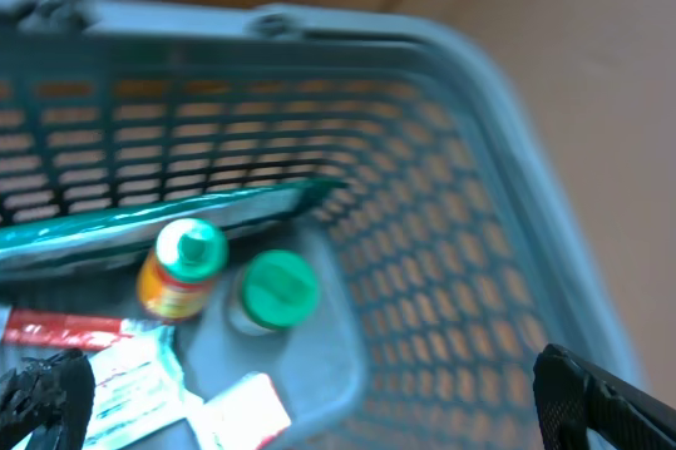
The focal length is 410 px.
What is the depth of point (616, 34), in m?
0.416
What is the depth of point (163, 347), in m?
0.357
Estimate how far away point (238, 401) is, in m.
0.357
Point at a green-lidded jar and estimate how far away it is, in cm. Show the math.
Position in the image: (276, 287)
Edges: (263, 253), (280, 330)
Size in the image = sqrt((280 - 263)^2 + (330 - 253)^2) = 79 px
True size: about 6.5 cm
Distance = focal length * true size / size in the image = 410 * 6.5 / 79 = 33.7 cm
